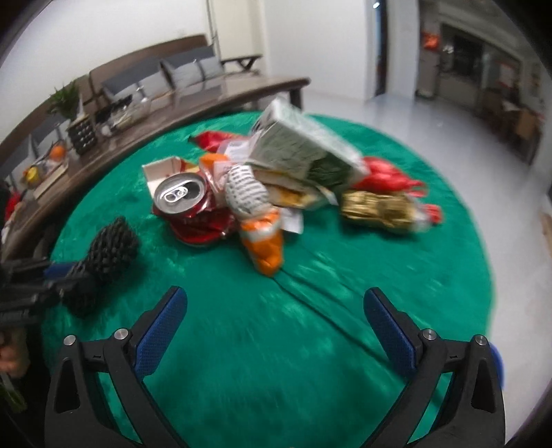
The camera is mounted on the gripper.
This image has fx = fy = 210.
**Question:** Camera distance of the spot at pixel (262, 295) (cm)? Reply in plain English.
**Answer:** The camera is separated from the spot at pixel (262, 295) by 15.4 cm.

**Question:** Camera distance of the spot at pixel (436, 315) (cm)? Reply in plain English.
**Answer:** The camera is separated from the spot at pixel (436, 315) by 11.7 cm.

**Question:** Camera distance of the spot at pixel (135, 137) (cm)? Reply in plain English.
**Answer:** The camera is separated from the spot at pixel (135, 137) by 42.7 cm.

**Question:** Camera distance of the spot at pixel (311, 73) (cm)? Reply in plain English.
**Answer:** The camera is separated from the spot at pixel (311, 73) by 211.9 cm.

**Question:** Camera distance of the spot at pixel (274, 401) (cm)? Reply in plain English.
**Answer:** The camera is separated from the spot at pixel (274, 401) by 10.0 cm.

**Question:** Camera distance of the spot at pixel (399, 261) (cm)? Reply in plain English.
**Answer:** The camera is separated from the spot at pixel (399, 261) by 15.9 cm.

